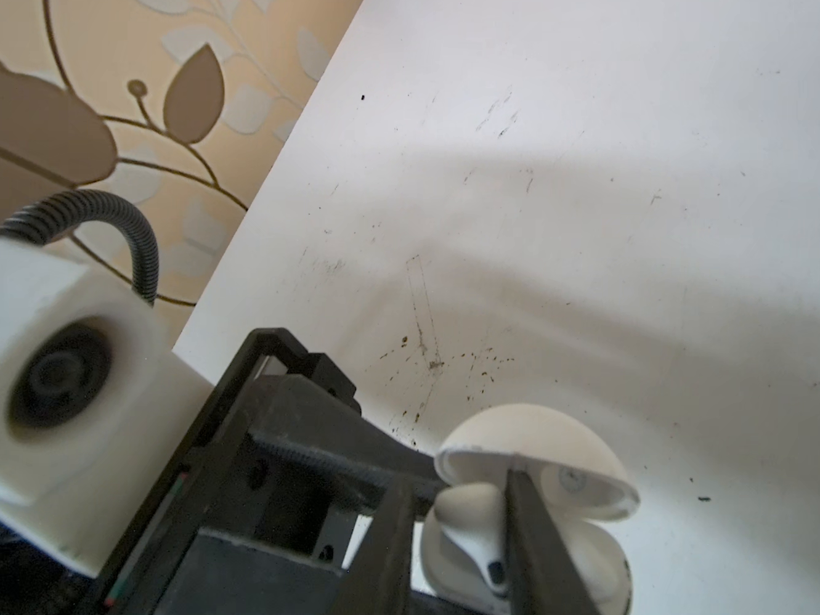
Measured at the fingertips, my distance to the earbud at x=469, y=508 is 0.5cm.
